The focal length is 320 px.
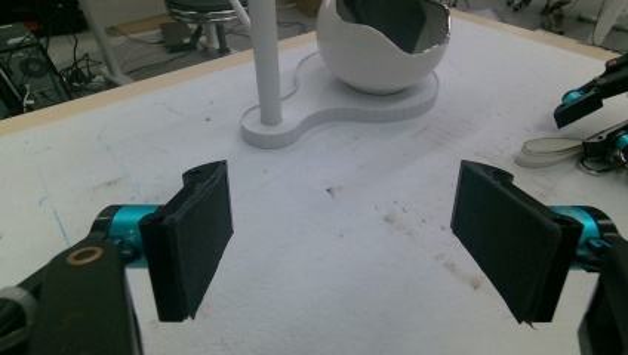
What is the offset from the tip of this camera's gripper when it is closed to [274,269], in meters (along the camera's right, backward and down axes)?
(-0.035, -0.091, 0.051)

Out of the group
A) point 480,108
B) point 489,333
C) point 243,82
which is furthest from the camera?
point 243,82

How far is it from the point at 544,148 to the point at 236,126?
0.938 ft

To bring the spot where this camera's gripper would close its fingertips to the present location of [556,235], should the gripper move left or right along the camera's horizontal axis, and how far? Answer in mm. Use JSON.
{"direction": "right", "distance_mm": 41}

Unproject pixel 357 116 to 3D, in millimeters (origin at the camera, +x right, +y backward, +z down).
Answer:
(44, -327, -63)

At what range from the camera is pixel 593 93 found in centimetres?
29.5

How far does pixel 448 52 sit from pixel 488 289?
15.08 inches

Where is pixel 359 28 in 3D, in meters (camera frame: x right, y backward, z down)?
(0.039, -0.278, -0.130)

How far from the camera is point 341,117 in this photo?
328 mm

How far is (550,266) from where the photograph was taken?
0.226 feet

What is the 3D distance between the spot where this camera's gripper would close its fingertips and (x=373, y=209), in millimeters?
137

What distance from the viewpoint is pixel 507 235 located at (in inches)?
3.18

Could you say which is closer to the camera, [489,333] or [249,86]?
[489,333]

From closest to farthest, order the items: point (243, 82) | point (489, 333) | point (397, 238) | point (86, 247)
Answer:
1. point (86, 247)
2. point (489, 333)
3. point (397, 238)
4. point (243, 82)

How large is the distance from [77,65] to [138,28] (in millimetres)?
597

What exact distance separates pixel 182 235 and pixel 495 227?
0.079m

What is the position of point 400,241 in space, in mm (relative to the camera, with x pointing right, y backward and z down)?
(60, -223, 45)

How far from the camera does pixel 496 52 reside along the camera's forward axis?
1.570 ft

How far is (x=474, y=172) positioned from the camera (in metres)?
0.095

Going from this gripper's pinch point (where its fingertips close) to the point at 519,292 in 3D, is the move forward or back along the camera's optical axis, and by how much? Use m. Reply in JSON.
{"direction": "back", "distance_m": 0.037}

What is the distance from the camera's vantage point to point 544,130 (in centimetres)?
32.7

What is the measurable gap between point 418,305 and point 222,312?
0.375ft

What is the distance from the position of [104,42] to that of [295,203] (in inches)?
65.51

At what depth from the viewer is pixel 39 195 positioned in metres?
0.245

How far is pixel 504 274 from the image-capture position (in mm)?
82

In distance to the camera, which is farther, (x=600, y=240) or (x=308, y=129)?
(x=308, y=129)

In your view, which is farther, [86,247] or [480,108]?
[480,108]
